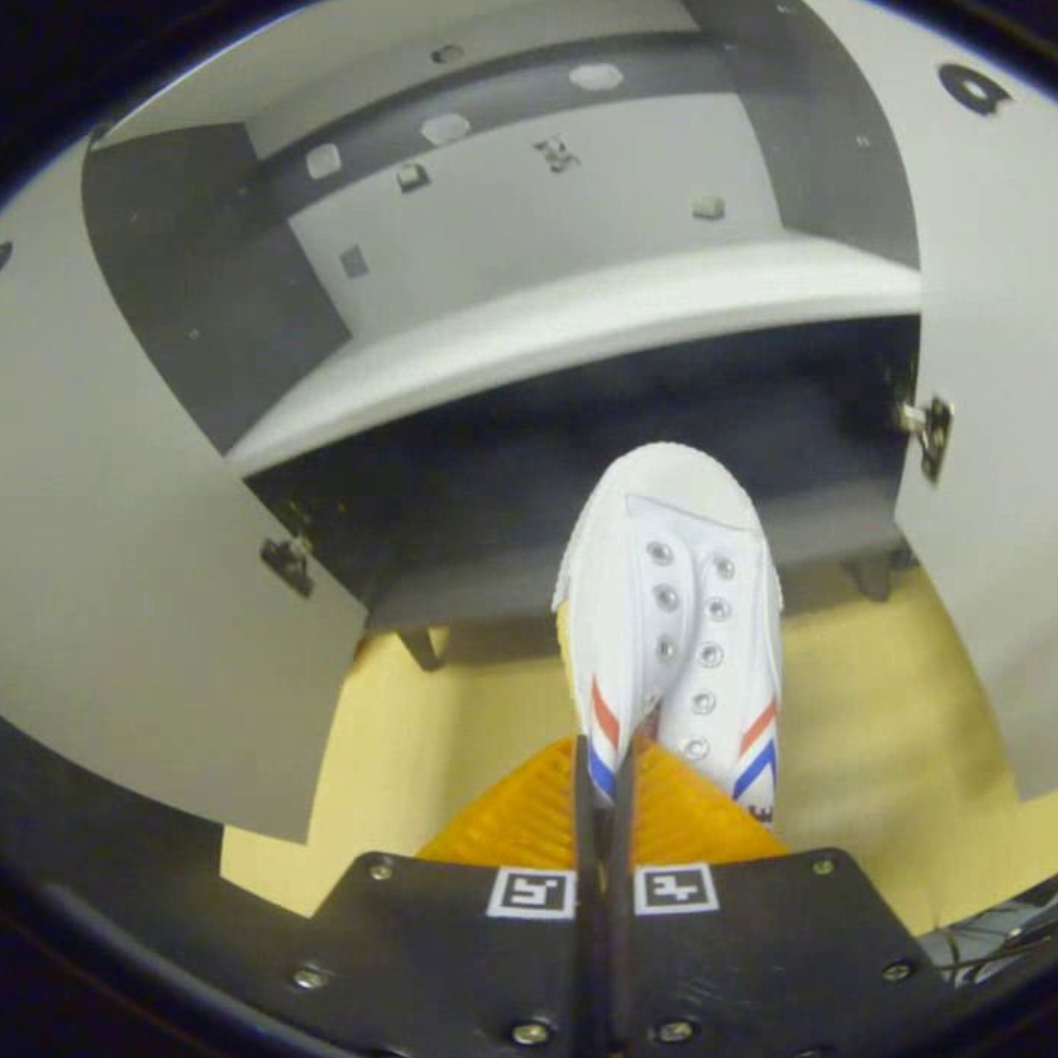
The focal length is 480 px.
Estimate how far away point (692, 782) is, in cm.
11.0
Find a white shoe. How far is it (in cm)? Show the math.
Position in the image: (683, 592)
Edges: (559, 634), (782, 634)
Apparent span = 782 - 559 = 223 px
Actual span ≈ 7.1 cm
Depth = focal length * actual span / apparent span = 480 * 7.1 / 223 = 15.3 cm
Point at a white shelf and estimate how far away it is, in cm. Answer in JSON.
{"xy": [562, 331], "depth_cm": 24.5}
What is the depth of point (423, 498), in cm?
54.6
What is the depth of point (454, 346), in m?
0.282
